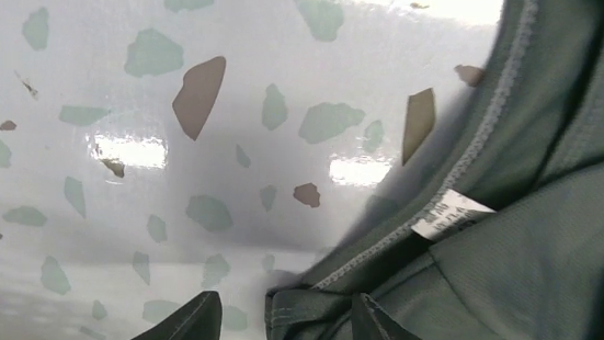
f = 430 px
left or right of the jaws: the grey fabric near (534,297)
right
